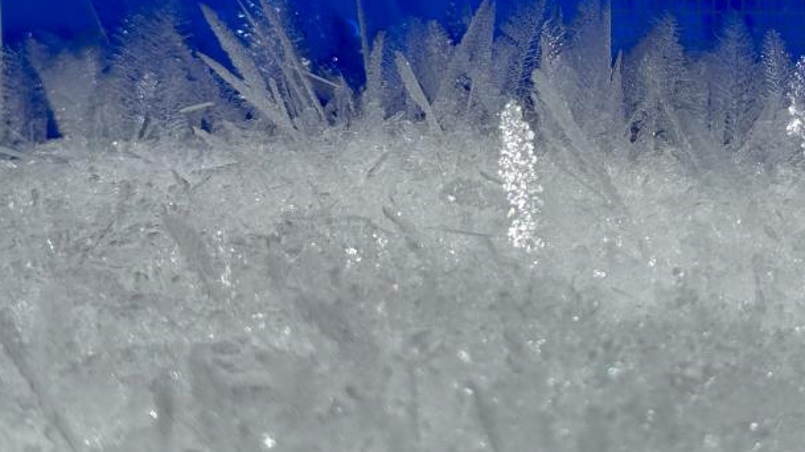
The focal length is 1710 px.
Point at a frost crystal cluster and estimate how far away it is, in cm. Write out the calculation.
Location: (520, 177)
Endpoints: (512, 102), (528, 249)
Size in the image = √((528 - 512)² + (249 - 102)²) = 148 px
Actual size ≈ 1.6 cm
Depth = focal length · actual size / size in the image = 1710 · 1.6 / 148 = 18.5 cm
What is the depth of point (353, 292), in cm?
17.6
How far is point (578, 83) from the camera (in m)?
0.20
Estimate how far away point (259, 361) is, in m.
0.17
